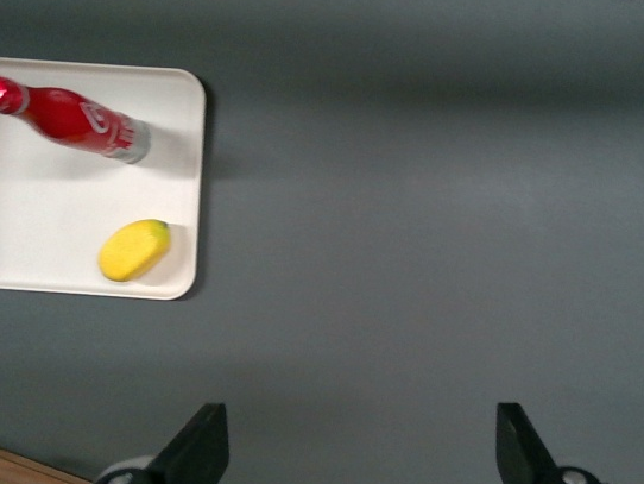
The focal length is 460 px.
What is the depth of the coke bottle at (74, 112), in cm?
42.4
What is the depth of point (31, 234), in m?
0.539
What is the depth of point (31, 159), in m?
0.537
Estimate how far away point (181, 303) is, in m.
0.539
